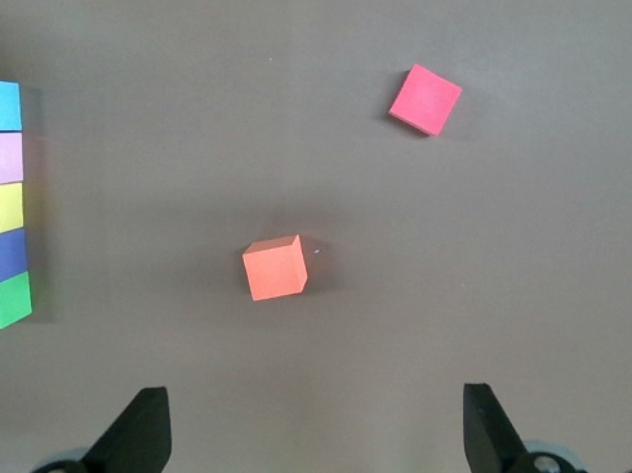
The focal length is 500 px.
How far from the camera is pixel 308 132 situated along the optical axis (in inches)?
24.54

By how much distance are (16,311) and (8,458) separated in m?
0.245

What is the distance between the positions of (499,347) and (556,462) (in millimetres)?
598

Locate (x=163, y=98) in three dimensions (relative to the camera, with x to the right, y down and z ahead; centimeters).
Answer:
(-19.1, -17.4, 63.2)

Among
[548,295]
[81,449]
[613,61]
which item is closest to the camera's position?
[613,61]

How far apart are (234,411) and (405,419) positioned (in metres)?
0.238

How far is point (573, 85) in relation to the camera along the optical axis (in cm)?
57.9

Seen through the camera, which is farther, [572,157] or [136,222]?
[136,222]

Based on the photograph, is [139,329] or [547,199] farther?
[139,329]

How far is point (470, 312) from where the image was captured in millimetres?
652

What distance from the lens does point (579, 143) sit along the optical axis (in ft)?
1.945

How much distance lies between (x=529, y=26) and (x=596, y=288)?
1.127 ft

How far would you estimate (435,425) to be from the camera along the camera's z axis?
2.263 feet

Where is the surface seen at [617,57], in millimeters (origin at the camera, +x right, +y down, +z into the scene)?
(365, -217, 567)

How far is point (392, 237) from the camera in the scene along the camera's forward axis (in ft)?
2.104

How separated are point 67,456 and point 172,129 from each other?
1.631ft

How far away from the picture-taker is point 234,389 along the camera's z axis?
707mm

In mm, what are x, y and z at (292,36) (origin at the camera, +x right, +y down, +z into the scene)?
(-29, -245, 601)

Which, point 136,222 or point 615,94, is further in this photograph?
point 136,222

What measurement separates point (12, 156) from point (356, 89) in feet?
1.456

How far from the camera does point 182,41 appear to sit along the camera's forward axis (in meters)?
0.615

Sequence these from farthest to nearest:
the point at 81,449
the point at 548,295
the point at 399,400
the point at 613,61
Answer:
the point at 81,449 > the point at 399,400 > the point at 548,295 > the point at 613,61

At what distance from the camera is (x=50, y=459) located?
75.5 cm
